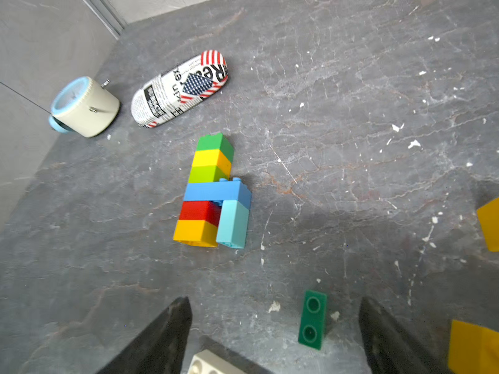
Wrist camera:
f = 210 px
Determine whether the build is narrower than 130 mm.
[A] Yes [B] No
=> A
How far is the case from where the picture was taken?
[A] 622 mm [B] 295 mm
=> B
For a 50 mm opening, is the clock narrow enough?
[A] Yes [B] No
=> B
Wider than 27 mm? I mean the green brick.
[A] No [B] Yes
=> A
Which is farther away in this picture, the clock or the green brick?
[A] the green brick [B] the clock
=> B
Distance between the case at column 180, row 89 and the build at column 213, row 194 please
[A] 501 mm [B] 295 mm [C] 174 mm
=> C
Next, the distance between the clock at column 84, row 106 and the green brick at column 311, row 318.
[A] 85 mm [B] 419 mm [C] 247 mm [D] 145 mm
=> B
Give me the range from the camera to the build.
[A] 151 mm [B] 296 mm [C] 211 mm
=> C
